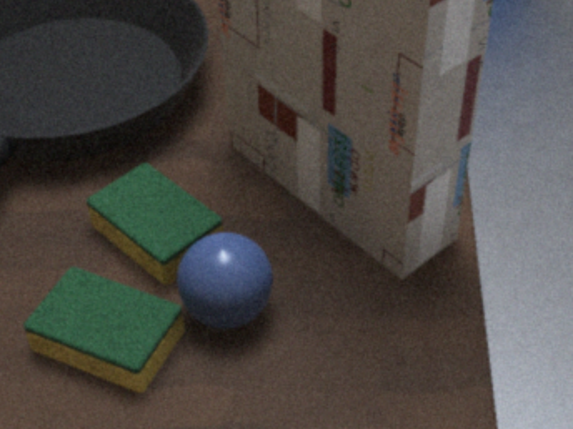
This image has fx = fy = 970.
Q: distance between the pan @ (44,80) and the surface at (199,47)?
A. 138 millimeters
B. 194 millimeters
C. 98 millimeters
D. 274 millimeters
Answer:
A. 138 millimeters
Q: distance between the sponge @ (105,328) and the box @ (353,0)?
A. 181 millimeters
B. 256 millimeters
C. 127 millimeters
Answer:
B. 256 millimeters
Q: distance between the surface at (428,102) and the surface at (12,40)?
A. 757 millimeters
B. 459 millimeters
Answer:
B. 459 millimeters
Q: distance between the surface at (194,270) and the surface at (545,163)?
A. 1445 millimeters
B. 2095 millimeters
C. 4401 millimeters
D. 3036 millimeters
Answer:
A. 1445 millimeters
Q: distance between the surface at (205,251) and the surface at (215,198)?
A. 265 millimeters
B. 124 millimeters
Answer:
B. 124 millimeters
Would you say the pan @ (44,80) lies more than 300 millimeters from where the camera is?
A. Yes
B. No
Answer:
A. Yes
How far is the box @ (353,0) from where the picture was taken?
A. 561 millimeters
B. 386 millimeters
C. 266 millimeters
Answer:
A. 561 millimeters
I want to know how far the sponge @ (105,328) is from the camera.
A. 619 millimeters
B. 441 millimeters
C. 223 millimeters
D. 314 millimeters
Answer:
A. 619 millimeters
